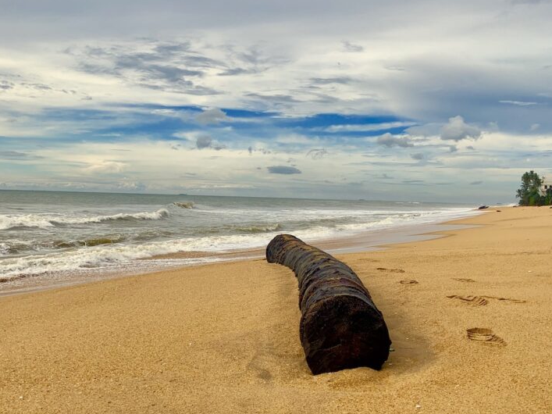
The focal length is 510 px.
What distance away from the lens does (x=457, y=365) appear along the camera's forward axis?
12.9ft

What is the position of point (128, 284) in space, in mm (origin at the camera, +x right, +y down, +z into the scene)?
(-2428, 1281, 8230)

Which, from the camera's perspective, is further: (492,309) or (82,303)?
(82,303)

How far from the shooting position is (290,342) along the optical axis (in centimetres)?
479

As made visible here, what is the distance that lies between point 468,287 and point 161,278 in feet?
16.6

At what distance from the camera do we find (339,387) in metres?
3.70

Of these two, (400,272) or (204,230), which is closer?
(400,272)

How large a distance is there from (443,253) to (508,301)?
496cm

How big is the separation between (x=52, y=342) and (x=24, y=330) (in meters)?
0.80

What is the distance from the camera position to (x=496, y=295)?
234 inches

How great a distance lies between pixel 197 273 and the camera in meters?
9.27

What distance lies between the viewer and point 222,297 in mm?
6867

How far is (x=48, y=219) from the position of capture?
24140mm

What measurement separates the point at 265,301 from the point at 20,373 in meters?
3.08

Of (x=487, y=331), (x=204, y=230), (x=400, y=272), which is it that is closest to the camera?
(x=487, y=331)

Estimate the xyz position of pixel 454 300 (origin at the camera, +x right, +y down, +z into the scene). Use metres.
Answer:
(2.05, 1.07, 5.86)

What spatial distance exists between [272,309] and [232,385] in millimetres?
2141

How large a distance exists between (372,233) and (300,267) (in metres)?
13.3

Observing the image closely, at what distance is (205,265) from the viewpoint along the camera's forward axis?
10565 millimetres

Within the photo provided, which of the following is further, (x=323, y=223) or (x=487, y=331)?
(x=323, y=223)

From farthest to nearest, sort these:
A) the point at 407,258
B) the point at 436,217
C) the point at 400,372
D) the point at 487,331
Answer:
1. the point at 436,217
2. the point at 407,258
3. the point at 487,331
4. the point at 400,372

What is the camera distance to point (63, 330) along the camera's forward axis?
17.8 ft

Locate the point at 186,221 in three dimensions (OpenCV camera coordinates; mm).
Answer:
(-5205, 852, 29086)
